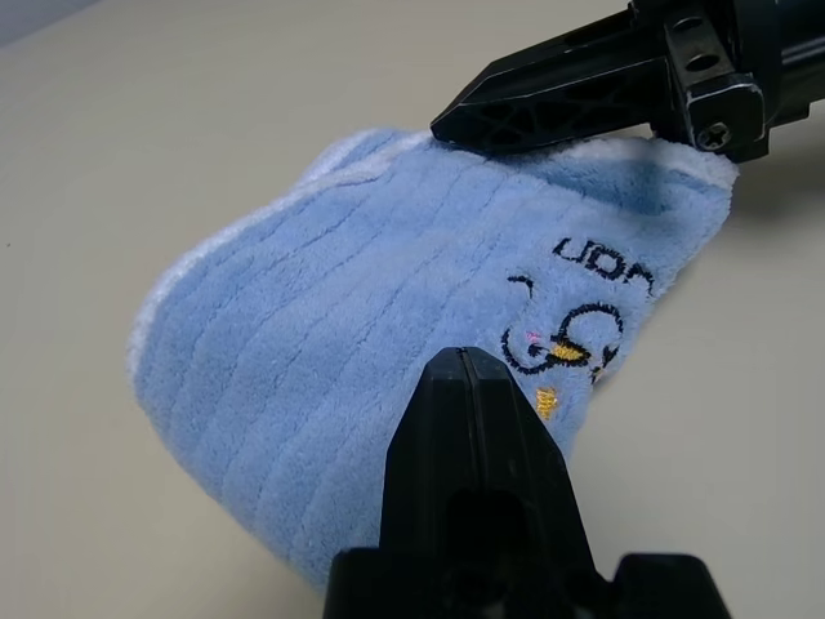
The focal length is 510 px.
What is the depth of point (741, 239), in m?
0.179
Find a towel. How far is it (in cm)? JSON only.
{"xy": [281, 344], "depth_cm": 13.0}
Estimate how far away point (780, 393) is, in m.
0.140
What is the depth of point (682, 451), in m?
0.135
